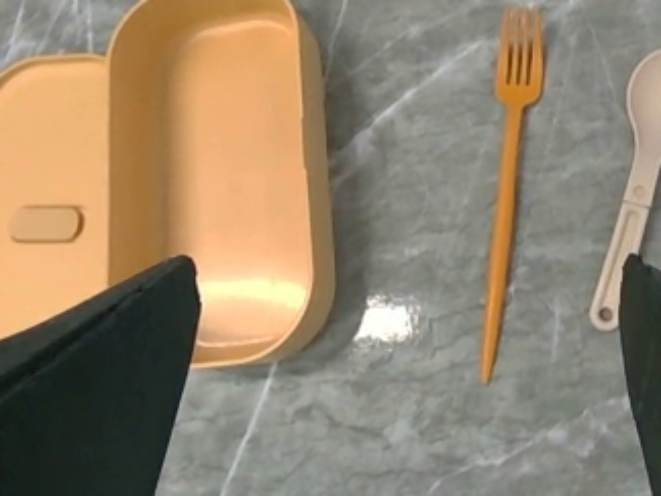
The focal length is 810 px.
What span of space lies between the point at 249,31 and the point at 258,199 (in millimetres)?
92

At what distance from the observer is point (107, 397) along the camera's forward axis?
0.12 m

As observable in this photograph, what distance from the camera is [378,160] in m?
0.40

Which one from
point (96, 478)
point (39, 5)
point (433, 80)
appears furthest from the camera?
point (39, 5)

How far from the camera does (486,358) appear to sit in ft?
1.20

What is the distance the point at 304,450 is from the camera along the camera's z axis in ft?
1.28

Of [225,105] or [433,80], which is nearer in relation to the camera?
[433,80]

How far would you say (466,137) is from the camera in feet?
1.28

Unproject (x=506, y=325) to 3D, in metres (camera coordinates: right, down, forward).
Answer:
(0.082, 0.036, 0.369)

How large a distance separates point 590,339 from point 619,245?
0.146 feet

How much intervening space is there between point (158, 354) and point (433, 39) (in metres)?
0.31

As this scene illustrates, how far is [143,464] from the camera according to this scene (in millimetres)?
130

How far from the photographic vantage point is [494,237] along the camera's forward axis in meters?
0.37

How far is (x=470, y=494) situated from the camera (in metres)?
0.36

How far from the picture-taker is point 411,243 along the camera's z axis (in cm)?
39.0

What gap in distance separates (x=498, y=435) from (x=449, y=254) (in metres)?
0.09

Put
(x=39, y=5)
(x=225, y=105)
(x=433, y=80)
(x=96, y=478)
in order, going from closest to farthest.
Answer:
(x=96, y=478) < (x=433, y=80) < (x=225, y=105) < (x=39, y=5)

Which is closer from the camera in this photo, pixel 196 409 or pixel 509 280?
pixel 509 280

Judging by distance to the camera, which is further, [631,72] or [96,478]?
[631,72]

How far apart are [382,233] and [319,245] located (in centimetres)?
4.3

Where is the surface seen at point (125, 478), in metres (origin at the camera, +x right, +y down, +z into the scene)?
(-0.029, 0.033, 0.123)

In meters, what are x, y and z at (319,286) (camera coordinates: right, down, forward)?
(-0.004, 0.017, 0.364)

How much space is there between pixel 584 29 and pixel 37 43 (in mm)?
310
